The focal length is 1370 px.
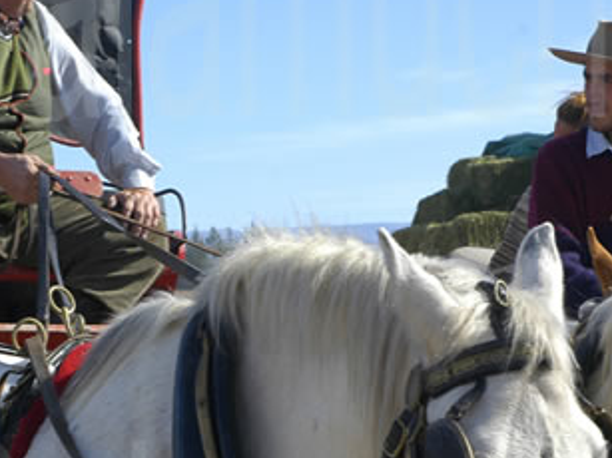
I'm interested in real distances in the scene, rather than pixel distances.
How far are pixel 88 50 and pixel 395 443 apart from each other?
13.2 ft

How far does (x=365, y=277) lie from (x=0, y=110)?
7.01 ft

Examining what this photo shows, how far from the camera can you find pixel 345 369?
7.96ft

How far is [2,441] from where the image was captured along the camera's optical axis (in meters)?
2.84

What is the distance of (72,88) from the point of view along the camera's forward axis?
4.67m

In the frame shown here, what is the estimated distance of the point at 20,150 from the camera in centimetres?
429

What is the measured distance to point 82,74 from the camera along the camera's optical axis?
184 inches

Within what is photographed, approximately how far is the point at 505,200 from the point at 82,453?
521 inches

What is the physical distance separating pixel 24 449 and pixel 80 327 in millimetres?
679

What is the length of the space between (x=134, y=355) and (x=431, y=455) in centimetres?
88

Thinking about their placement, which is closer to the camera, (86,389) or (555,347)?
(555,347)

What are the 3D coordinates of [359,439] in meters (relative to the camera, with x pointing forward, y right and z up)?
(2.39, 0.09, -0.37)

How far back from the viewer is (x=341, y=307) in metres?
2.45

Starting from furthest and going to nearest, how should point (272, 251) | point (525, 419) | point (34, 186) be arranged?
point (34, 186) > point (272, 251) > point (525, 419)

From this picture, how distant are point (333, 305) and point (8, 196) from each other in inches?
76.2

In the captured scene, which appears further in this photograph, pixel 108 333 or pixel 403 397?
pixel 108 333

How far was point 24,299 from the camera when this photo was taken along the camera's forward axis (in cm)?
475

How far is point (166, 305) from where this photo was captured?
112 inches

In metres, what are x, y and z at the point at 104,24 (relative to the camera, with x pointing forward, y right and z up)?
(5.97, -0.88, 0.89)

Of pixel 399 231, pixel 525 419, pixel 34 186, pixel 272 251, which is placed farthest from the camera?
pixel 399 231

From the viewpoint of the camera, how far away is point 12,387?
2997mm

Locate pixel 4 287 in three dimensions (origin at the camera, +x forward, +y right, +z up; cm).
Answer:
(472, -105, -20)

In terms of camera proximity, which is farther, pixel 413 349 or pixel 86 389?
pixel 86 389
